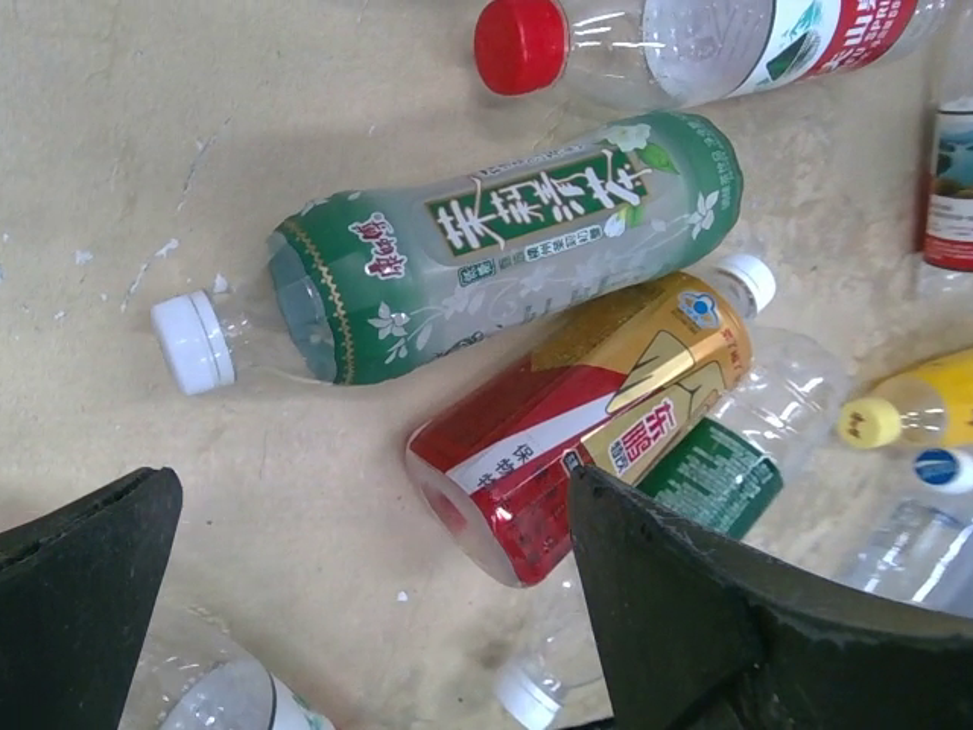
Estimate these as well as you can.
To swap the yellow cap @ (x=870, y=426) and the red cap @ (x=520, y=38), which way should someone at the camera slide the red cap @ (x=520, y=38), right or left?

right

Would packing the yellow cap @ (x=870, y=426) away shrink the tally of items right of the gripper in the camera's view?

yes

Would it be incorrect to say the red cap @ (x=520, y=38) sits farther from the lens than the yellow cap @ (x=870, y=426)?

yes

